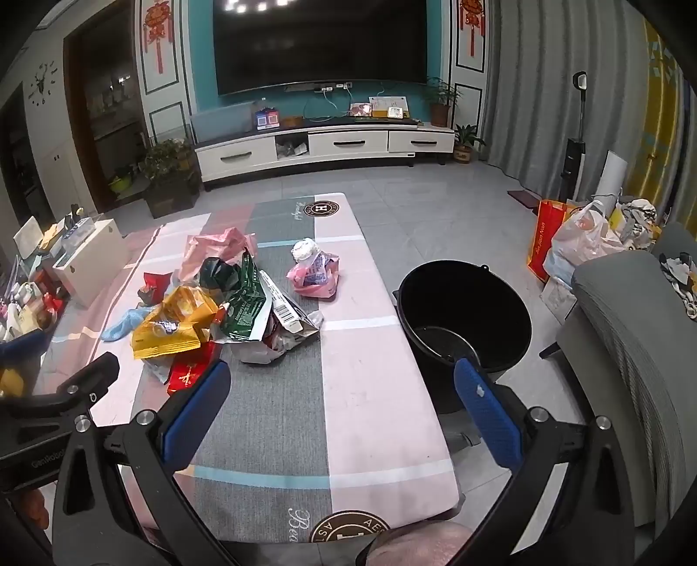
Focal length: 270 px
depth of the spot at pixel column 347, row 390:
12 inches
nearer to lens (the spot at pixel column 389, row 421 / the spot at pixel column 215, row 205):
the spot at pixel column 389, row 421
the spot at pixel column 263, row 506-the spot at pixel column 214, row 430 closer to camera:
the spot at pixel column 263, row 506
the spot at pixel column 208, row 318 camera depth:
12 inches
